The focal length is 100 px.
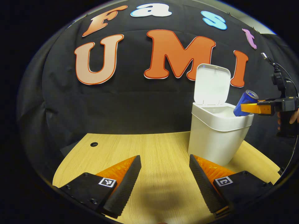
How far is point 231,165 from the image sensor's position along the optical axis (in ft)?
1.110

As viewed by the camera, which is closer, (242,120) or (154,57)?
(242,120)

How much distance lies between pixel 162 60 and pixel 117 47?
0.743ft

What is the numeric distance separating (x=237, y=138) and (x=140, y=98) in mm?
477

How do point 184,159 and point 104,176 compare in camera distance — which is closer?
point 104,176

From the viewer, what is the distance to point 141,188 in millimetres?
275

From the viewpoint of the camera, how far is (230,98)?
486mm

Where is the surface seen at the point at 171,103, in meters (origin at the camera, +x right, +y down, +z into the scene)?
(0.117, -0.055, 0.524)

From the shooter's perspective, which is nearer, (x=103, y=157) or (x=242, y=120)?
(x=242, y=120)

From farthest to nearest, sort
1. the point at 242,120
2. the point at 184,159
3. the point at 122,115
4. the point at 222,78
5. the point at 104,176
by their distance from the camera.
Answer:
the point at 122,115
the point at 184,159
the point at 222,78
the point at 242,120
the point at 104,176

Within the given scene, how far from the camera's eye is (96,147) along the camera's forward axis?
50.5cm

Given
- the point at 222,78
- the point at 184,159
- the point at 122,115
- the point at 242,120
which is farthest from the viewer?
the point at 122,115

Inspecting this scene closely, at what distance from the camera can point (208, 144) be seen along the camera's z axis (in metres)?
0.271

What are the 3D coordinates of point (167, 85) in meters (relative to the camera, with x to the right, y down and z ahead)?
(0.088, -0.149, 0.473)

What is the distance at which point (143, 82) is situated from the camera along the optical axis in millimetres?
459

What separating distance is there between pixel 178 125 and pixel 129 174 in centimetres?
56.2

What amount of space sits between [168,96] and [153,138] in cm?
31.1

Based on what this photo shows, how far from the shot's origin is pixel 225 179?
0.050 metres

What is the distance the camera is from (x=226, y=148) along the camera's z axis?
0.251 m

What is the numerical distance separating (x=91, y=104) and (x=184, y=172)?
62.1cm

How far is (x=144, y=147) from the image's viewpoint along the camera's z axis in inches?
21.05

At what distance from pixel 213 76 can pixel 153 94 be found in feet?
0.981

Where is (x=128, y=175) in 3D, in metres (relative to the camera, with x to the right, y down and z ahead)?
(-0.026, 0.078, 0.088)
